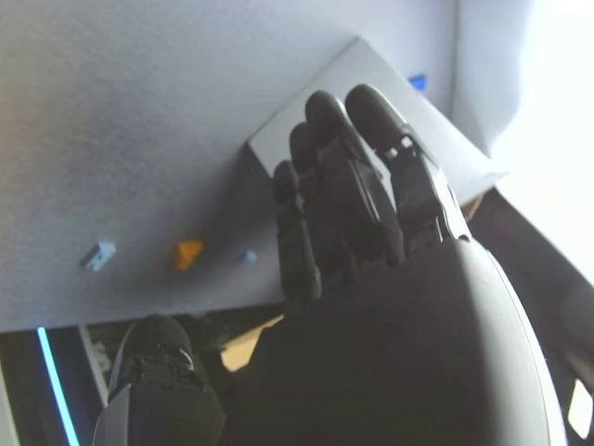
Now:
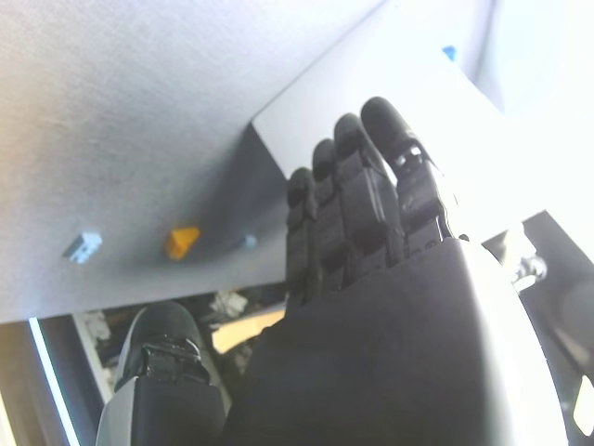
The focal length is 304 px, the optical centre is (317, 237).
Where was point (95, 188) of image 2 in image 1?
[111, 200]
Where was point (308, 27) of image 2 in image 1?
[292, 61]
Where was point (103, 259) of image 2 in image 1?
[115, 269]
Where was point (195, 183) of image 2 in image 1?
[199, 197]
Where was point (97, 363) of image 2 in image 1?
[106, 381]
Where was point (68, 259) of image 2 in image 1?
[84, 267]
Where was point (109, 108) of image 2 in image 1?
[126, 129]
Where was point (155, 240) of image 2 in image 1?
[163, 252]
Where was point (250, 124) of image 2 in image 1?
[246, 144]
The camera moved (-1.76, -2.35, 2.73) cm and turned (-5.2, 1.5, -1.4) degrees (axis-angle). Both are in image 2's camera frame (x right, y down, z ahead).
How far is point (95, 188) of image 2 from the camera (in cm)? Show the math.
Match in image 1: (111, 200)
Lens distortion: small
Corrected for the turn = (111, 200) rotated by (5.2, -1.5, 1.4) degrees = (97, 165)
Parallax in y = 165 - 188 = -23 px
Pixels from centre = 165 - 237 = -72 px
Depth = (focal length × move down - pixels from centre × move ahead) / parallax = (304 × (-2.35) - (-72) × 2.73) / (-23) = (-714.4 - (-196.56)) / (-23) = -517.84 / (-23) = 22.5 cm
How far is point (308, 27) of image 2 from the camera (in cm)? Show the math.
Match in image 1: (292, 61)
Lens distortion: small
Corrected for the turn = (292, 61) rotated by (5.2, -1.5, 1.4) degrees = (287, 21)
Parallax in x = 287 - 308 = -21 px
Pixels from centre = 287 - 317 = -30 px
Depth = (focal length × move right - pixels from centre × move ahead) / parallax = (304 × (-1.76) - (-30) × 2.73) / (-21) = (-535.04 - (-81.9)) / (-21) = -453.14 / (-21) = 21.6 cm
